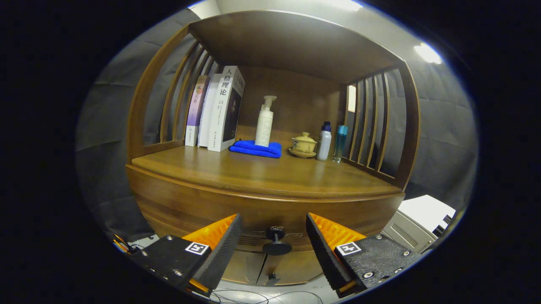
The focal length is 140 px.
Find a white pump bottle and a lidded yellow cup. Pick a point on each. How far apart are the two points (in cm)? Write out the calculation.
White pump bottle: at (264, 122), depth ≈ 38.0 cm
Lidded yellow cup: at (304, 144), depth ≈ 38.8 cm
Difference across the image ≈ 13.2 cm
Depth difference = 38.8 − 38.0 = 0.8 cm
Straight-line distance = √(difference across the image² + depth difference²) = √(13.2² + 0.8²) = 13.2 cm
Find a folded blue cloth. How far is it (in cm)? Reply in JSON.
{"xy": [255, 148], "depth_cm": 35.0}
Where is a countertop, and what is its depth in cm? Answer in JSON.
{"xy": [262, 173], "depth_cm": 22.5}
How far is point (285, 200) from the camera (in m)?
0.160
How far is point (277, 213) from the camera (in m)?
0.161
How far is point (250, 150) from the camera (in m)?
0.346
